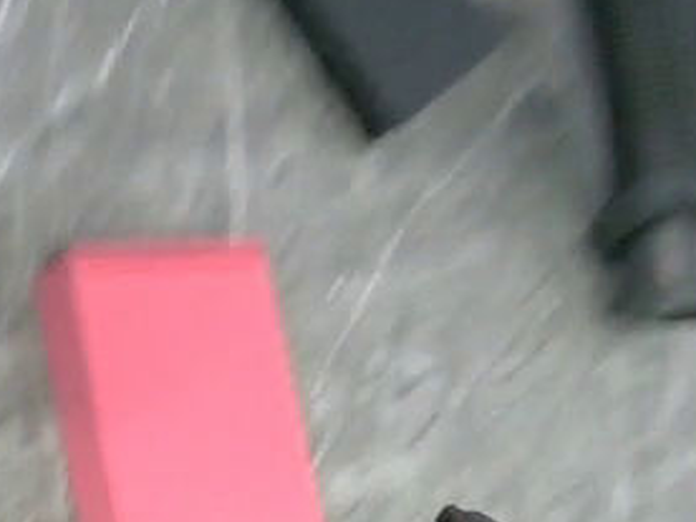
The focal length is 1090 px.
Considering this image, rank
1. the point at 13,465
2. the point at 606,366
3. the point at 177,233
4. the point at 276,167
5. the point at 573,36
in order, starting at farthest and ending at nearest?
the point at 573,36 → the point at 606,366 → the point at 276,167 → the point at 177,233 → the point at 13,465

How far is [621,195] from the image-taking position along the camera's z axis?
56.0 cm

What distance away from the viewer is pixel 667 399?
58.8 centimetres

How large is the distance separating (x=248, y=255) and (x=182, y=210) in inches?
1.49

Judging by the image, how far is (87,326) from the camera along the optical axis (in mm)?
352

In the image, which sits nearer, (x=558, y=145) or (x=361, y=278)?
(x=361, y=278)

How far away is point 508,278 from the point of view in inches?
21.11

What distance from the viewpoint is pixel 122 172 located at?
0.411m

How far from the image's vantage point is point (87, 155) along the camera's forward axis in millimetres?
403

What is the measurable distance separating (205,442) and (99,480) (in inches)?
1.59

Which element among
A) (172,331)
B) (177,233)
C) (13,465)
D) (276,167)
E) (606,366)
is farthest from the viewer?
(606,366)

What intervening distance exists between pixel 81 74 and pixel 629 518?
33.1 centimetres

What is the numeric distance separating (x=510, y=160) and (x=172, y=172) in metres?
0.202

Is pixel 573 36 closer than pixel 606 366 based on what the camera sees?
No

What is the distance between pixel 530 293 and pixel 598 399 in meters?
0.063

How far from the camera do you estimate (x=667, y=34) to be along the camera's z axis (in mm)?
576

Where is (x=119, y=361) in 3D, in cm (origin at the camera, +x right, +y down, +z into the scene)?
(-7.6, 3.3, 35.6)

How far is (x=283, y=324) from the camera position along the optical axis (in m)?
0.438

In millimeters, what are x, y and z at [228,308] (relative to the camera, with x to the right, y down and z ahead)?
(-44, 17, 390)

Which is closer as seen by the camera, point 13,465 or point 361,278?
point 13,465

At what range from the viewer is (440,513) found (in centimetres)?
46.0

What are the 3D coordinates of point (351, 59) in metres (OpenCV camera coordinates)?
(-0.001, -0.083, 0.477)

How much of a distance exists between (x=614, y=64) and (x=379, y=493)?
0.850 feet
